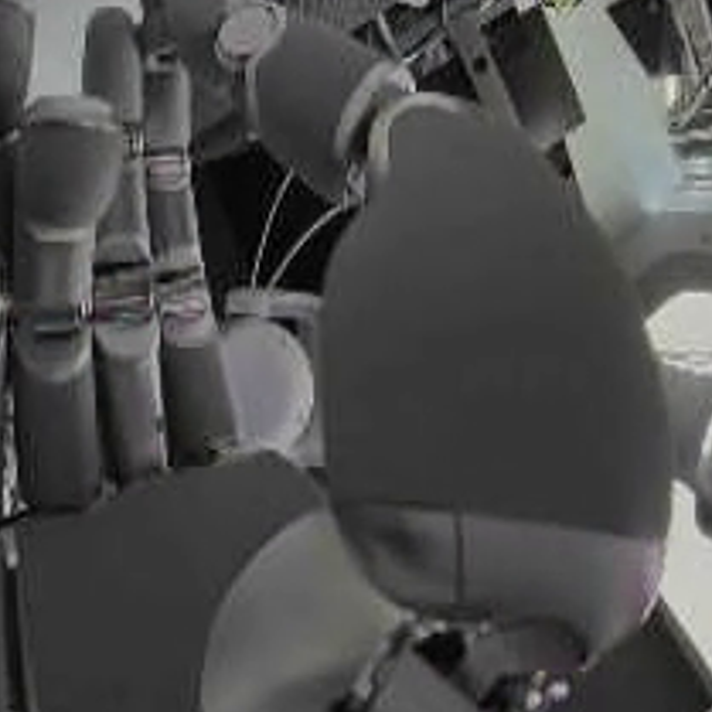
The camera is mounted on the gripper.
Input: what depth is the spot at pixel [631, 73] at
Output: 277 cm.
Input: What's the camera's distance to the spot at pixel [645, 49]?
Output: 219 cm.
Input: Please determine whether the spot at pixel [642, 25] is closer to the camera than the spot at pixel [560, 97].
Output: No.
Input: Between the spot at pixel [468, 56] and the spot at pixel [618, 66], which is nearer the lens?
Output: The spot at pixel [468, 56].
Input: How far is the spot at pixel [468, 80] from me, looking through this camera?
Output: 110 cm.
